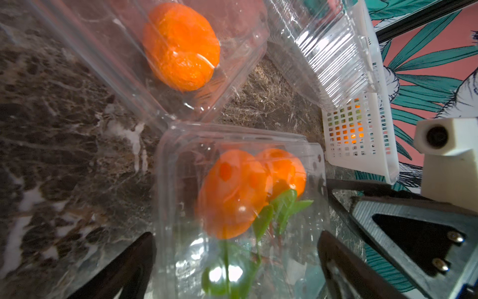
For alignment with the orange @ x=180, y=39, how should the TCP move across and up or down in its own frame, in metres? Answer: 0.034 m to the left, 0.095 m up.
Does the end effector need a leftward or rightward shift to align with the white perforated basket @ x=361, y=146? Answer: Right.
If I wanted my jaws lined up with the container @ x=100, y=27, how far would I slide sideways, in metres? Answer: 0.095 m to the left.
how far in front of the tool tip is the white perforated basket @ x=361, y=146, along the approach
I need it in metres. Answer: Approximately 0.215 m.
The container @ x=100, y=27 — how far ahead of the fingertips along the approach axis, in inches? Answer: Approximately 3.1 in.
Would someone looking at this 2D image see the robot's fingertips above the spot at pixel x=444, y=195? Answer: No.
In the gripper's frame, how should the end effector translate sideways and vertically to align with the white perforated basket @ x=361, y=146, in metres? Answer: 0.236 m to the right, 0.056 m down.
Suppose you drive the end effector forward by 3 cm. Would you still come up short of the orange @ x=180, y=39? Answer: Yes.
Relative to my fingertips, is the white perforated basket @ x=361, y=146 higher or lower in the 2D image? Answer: Higher.
